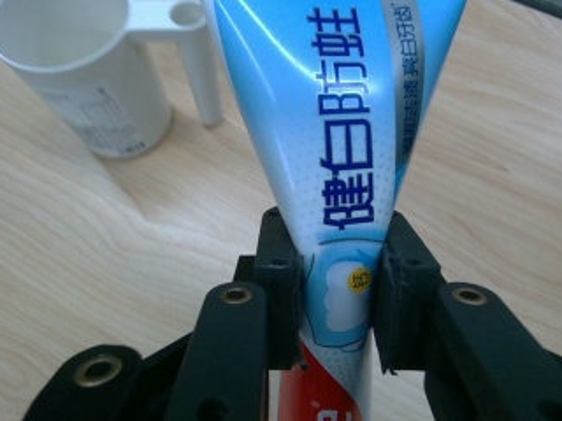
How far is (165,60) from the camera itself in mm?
323

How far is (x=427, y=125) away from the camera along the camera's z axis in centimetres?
29.9

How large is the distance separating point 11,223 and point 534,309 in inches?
14.25

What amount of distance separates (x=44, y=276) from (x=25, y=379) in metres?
0.063

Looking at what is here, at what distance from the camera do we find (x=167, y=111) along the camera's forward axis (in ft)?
0.936

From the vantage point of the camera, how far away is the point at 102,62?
202 millimetres

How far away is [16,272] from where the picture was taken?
0.259 meters

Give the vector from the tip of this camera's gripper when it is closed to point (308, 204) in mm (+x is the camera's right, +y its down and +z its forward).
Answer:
(-8, -8, -34)

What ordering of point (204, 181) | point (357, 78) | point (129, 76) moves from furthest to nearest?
point (204, 181) → point (129, 76) → point (357, 78)

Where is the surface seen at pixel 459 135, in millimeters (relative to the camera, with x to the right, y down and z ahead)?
(141, -59, 295)

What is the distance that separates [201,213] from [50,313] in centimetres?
11.3

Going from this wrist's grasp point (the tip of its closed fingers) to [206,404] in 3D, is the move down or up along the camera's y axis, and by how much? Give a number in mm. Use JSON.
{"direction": "down", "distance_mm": 18}

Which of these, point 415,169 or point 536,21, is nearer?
point 415,169

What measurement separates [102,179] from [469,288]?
0.270 m

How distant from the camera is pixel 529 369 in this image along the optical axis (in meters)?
0.051

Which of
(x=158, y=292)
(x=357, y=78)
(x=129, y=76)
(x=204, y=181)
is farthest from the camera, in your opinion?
(x=204, y=181)

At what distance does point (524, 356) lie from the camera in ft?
0.176

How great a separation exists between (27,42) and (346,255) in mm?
249

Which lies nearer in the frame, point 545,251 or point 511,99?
point 545,251

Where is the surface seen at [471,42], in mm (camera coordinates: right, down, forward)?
(171, -151, 333)

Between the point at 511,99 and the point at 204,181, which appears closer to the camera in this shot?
the point at 204,181

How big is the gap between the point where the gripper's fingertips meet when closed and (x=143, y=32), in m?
0.163

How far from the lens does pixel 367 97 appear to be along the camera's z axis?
72 millimetres

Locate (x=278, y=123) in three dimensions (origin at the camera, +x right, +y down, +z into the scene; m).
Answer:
(0.000, -0.017, 0.074)

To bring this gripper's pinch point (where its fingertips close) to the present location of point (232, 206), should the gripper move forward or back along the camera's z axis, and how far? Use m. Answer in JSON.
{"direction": "forward", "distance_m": 0.161}

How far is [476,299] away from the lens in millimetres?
69

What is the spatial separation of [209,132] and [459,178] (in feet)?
0.630
